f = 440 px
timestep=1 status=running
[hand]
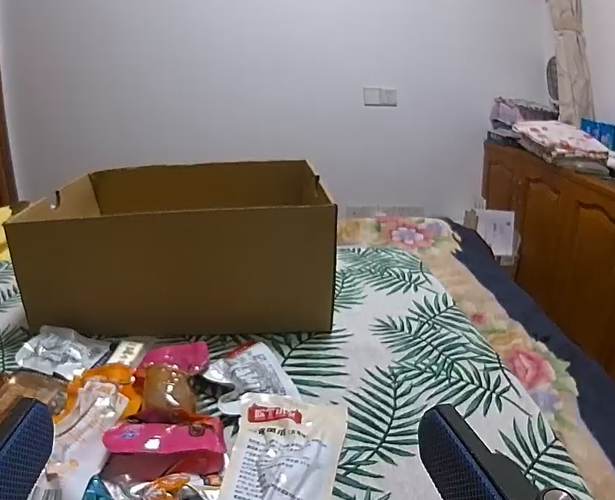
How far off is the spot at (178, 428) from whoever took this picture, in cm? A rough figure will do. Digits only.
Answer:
24
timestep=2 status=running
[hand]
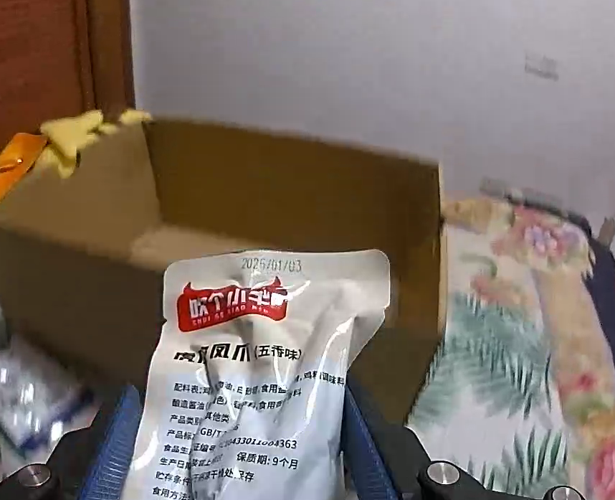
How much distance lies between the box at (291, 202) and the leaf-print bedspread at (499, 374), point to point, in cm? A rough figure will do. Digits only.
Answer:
25
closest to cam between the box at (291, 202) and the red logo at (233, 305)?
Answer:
red logo
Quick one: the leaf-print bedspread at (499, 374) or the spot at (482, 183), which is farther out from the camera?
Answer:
spot at (482, 183)
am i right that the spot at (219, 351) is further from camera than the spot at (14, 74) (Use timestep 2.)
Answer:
Nope
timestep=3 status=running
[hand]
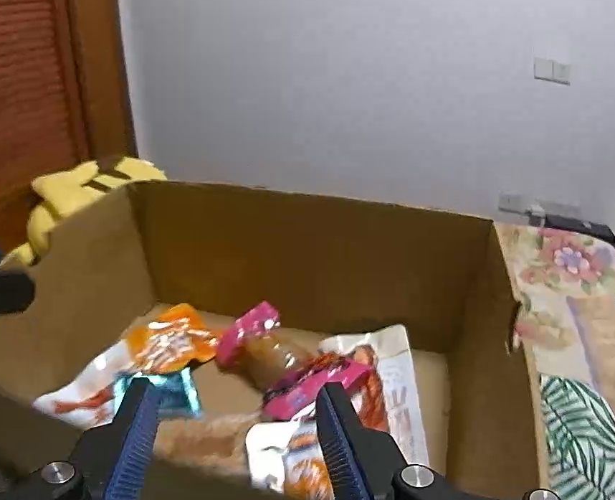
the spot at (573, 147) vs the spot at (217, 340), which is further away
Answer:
spot at (573, 147)
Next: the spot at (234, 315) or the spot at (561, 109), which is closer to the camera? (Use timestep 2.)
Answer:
spot at (234, 315)
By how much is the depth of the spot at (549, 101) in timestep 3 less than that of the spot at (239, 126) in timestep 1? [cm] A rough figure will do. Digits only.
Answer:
47
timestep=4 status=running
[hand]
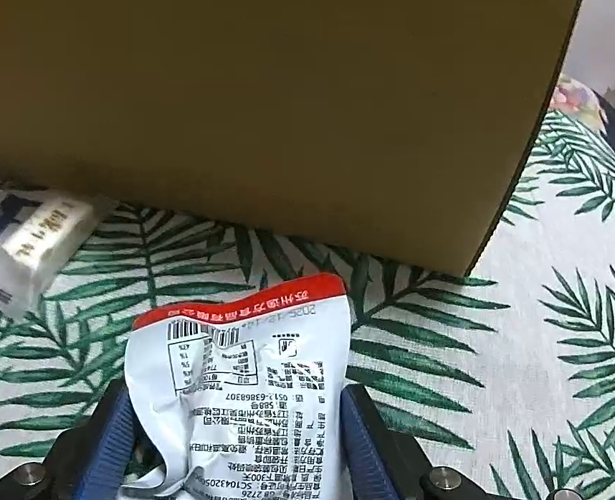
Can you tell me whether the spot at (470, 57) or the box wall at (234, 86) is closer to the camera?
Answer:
spot at (470, 57)
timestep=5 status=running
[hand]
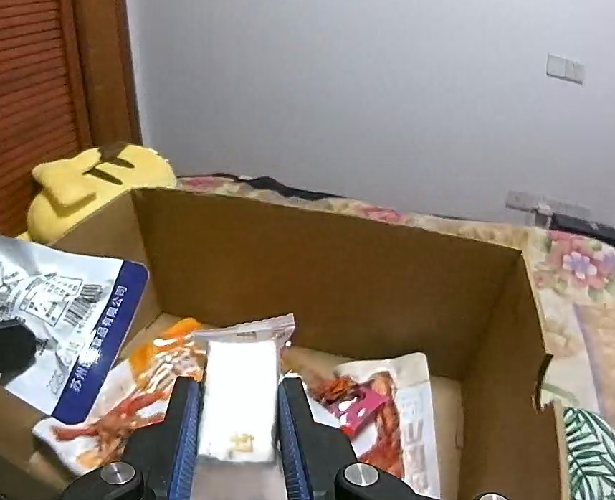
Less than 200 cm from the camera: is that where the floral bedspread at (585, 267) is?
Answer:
Yep
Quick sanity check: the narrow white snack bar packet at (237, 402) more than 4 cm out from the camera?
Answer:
Yep
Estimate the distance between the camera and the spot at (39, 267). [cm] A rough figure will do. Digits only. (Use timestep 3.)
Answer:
27
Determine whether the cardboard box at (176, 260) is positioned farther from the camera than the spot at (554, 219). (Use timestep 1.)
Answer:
Nope
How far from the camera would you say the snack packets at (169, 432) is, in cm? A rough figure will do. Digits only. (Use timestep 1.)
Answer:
24
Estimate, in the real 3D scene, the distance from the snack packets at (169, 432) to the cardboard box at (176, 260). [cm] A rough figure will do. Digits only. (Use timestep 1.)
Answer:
16
